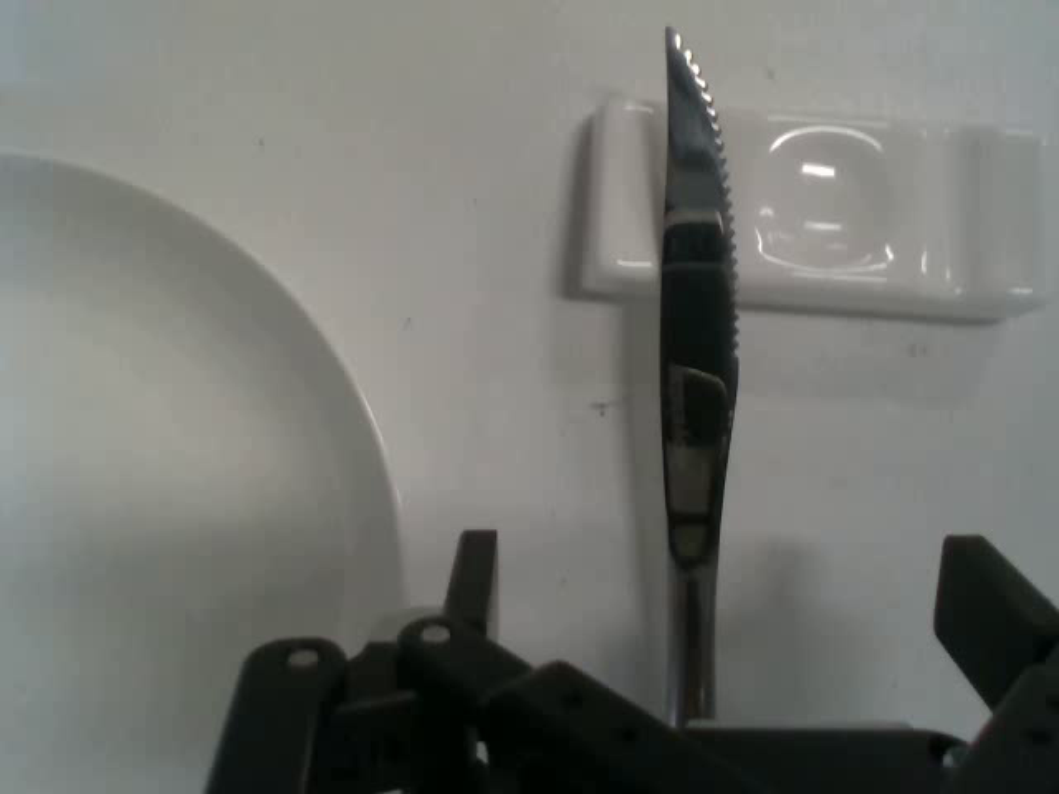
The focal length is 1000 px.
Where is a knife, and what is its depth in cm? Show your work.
Position in the image: (700, 364)
Edges: (661, 377), (737, 377)
Apparent span = 737 - 661 = 76 px
Real span: about 1.6 cm
Depth = focal length * real span / apparent span = 1000 * 1.6 / 76 = 21.1 cm
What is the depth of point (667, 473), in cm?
21.9
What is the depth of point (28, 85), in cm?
22.9
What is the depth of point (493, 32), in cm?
23.1
